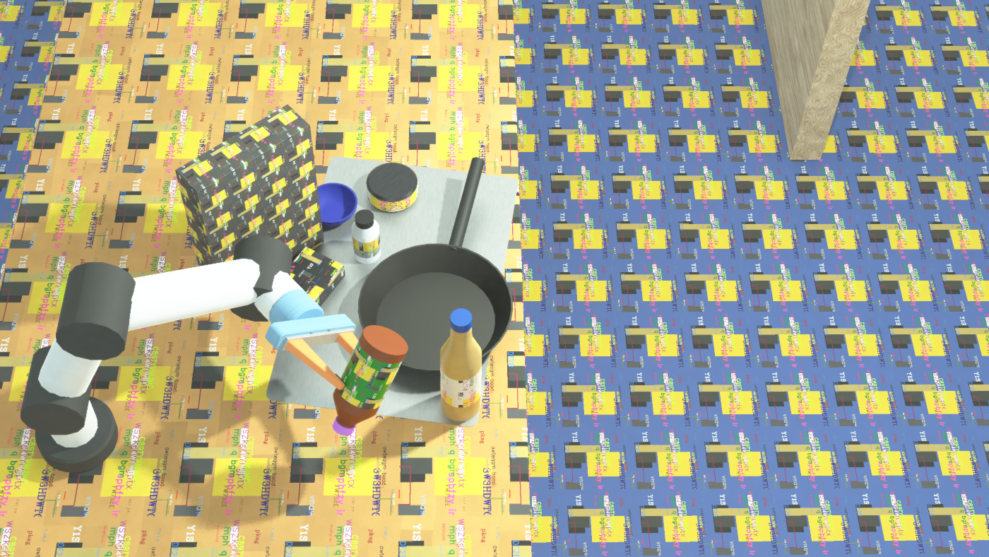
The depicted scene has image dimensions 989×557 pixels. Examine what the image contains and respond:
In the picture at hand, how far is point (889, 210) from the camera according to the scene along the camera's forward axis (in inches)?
142.02

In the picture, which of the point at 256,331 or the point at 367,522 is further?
the point at 256,331

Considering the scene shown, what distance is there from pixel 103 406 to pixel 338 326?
1.221ft

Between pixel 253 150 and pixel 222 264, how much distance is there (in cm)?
17.5

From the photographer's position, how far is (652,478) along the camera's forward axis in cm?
314.4

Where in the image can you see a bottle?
[460,370]

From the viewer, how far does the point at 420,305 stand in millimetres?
2257

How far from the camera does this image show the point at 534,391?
3.269 meters

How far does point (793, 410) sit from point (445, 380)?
55.82 inches

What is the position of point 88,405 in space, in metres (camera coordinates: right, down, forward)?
(-0.576, 0.180, 2.027)

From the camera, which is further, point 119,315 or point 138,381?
point 138,381

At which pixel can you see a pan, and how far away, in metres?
[438,288], 2.276 metres

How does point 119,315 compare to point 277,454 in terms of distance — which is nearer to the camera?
point 119,315

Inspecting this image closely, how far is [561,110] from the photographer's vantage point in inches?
149.01

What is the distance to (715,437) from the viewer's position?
3.208 metres

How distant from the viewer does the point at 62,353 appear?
187.3cm

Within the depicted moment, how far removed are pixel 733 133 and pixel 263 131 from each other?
1.925 m

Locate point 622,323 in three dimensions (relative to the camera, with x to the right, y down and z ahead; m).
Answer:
(0.304, 0.106, 3.386)

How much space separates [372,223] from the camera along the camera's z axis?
7.366ft
